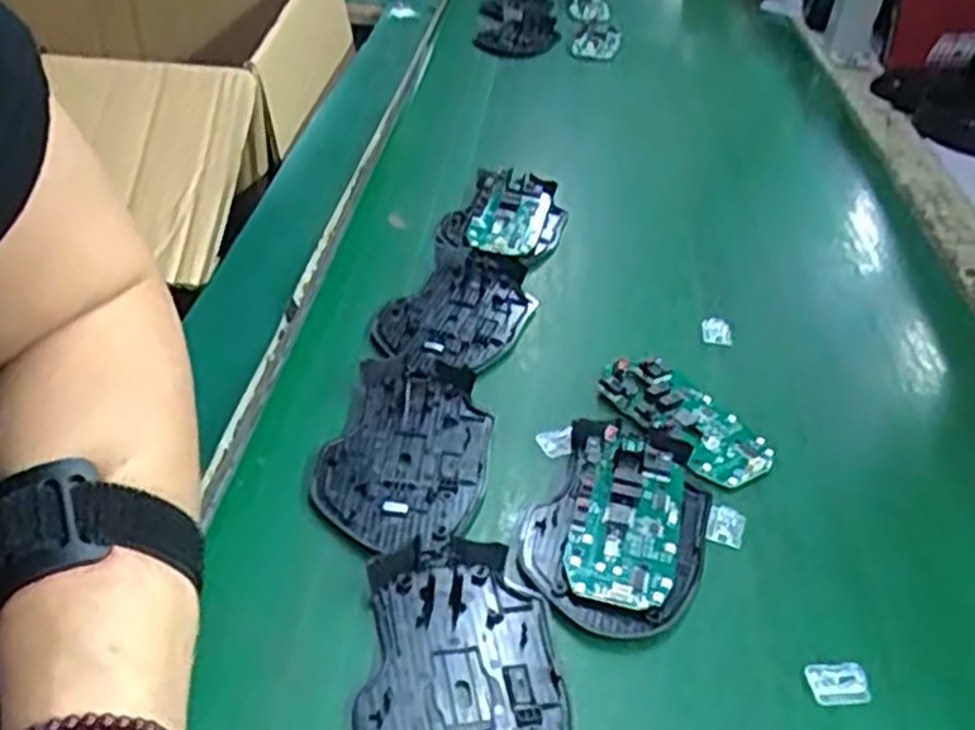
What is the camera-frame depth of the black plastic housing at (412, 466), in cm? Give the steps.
Edge pixels: (398, 357), (398, 549)
Physical size parallel to the image plane ≈ 8.6 cm
Size in pixels = 549 - 357 = 192 px
Focal length ≈ 880 px
Distance from the camera = focal length * physical size / size in pixels = 880 * 8.6 / 192 = 39.4 cm
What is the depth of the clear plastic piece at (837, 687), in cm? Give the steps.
Edge pixels: (807, 685), (868, 682)
Physical size parallel to the image plane ≈ 2.3 cm
Size in pixels = sqrt((868 - 807)^2 + (685 - 682)^2) = 61 px
Distance from the camera = focal length * physical size / size in pixels = 880 * 2.3 / 61 = 33.2 cm
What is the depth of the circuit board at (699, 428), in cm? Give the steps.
Edge pixels: (610, 363), (760, 478)
Physical size parallel to the image plane ≈ 9.5 cm
Size in pixels = sqrt((760 - 610)^2 + (478 - 363)^2) = 189 px
Distance from the camera = focal length * physical size / size in pixels = 880 * 9.5 / 189 = 44.2 cm
